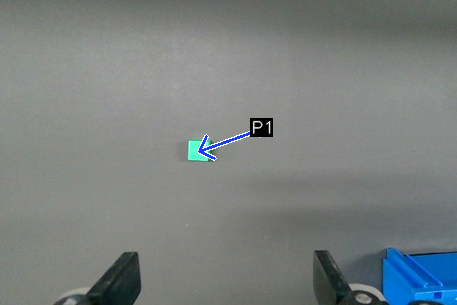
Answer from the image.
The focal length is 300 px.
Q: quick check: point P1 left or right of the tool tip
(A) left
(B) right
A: (A) left
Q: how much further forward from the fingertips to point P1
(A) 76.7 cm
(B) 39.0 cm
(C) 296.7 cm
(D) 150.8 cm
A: (B) 39.0 cm
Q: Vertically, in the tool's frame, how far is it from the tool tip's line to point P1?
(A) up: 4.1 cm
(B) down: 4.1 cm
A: (A) up: 4.1 cm
